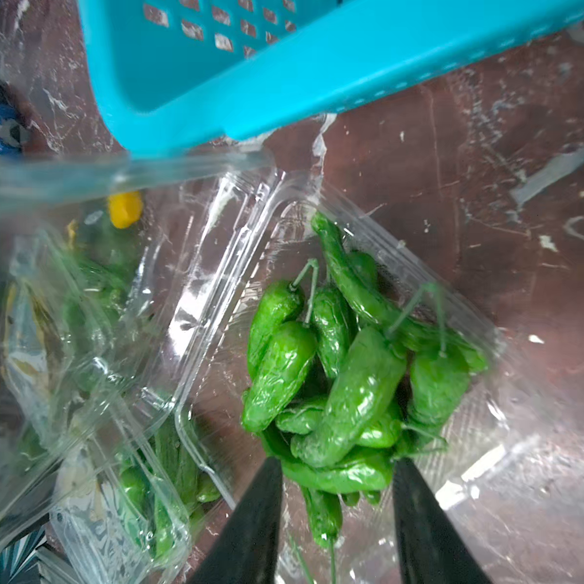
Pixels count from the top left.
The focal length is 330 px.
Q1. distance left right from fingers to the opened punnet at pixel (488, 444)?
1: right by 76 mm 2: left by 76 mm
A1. 1

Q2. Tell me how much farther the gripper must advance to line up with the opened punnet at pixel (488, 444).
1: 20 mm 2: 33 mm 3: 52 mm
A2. 3

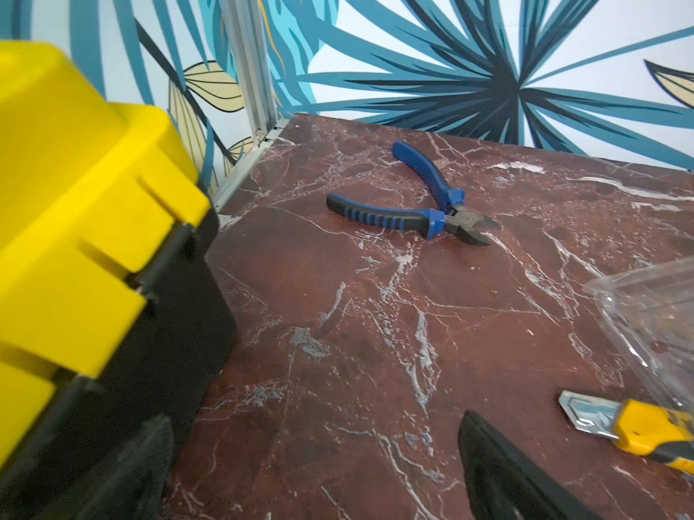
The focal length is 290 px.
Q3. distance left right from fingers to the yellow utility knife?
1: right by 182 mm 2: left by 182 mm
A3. 1

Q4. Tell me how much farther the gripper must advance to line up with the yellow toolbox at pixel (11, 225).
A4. 5 mm

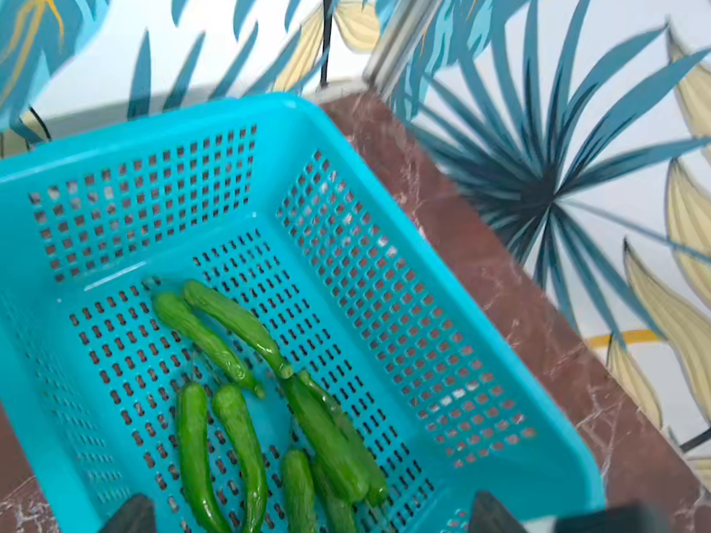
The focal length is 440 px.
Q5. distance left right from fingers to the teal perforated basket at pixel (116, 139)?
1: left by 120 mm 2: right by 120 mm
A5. 1

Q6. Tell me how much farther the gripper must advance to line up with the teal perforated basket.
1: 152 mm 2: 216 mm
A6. 2

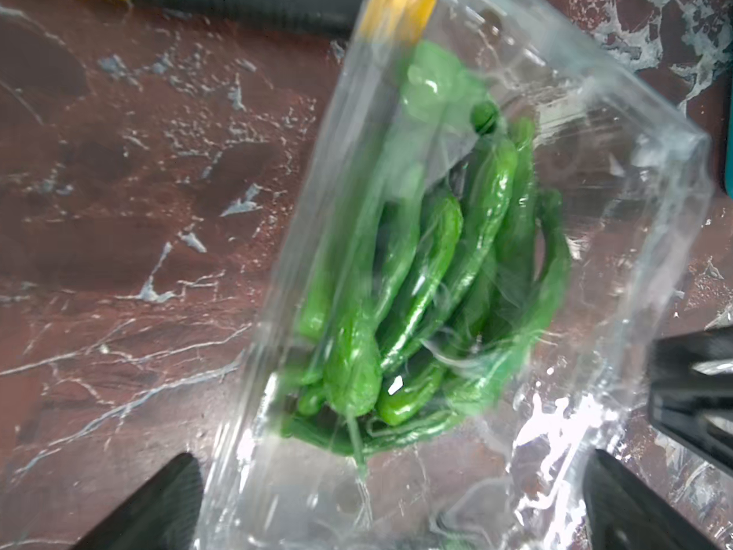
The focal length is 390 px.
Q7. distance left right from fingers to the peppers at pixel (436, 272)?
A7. right by 16 mm

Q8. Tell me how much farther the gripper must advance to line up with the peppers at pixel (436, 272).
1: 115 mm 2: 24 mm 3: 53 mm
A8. 3

